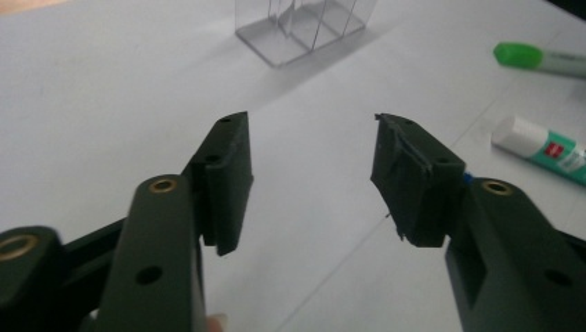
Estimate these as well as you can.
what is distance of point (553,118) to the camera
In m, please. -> It's 0.276 meters away.
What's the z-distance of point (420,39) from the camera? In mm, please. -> I'd say 308 millimeters.
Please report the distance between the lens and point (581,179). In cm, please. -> Depth: 22.7 centimeters.
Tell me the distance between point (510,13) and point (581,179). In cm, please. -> Somewhere around 26.5 centimeters.
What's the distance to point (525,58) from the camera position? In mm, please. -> Maybe 303 millimeters.
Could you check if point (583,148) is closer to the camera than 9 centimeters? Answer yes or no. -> No
